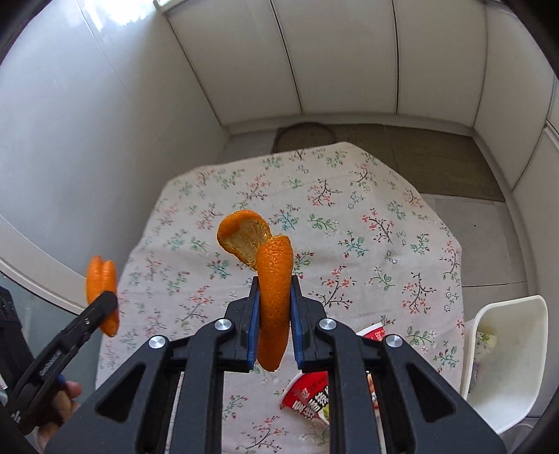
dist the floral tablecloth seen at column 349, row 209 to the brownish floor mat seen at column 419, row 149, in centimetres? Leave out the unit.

64

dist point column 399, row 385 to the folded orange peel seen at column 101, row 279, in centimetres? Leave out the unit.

21

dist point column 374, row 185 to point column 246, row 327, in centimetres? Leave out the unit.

33

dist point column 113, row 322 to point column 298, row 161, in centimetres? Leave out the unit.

37

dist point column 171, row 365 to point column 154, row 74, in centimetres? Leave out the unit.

82

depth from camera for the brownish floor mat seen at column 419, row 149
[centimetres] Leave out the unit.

66

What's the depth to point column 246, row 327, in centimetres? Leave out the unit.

8

